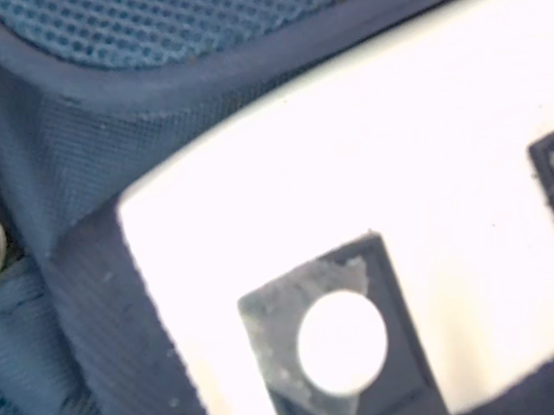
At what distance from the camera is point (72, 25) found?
0.254 ft

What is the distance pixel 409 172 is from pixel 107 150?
49 millimetres

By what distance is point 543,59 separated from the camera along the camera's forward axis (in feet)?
0.299

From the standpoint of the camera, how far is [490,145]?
0.090 meters

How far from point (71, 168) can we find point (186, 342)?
32 mm

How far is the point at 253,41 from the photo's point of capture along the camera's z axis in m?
0.081

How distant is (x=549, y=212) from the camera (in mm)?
93

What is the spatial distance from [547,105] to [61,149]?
0.273 ft

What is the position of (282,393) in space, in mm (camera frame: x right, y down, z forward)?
(1, 25, 83)

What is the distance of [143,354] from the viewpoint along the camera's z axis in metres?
0.083

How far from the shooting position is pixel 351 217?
85 mm

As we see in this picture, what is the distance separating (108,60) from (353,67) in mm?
38

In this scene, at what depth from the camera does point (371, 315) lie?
0.274 ft

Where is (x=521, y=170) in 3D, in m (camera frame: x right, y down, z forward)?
(0.043, -0.006, 0.092)

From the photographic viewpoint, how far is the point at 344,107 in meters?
0.085

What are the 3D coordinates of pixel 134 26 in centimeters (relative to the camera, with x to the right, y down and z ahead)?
(-2.1, -2.5, 7.8)
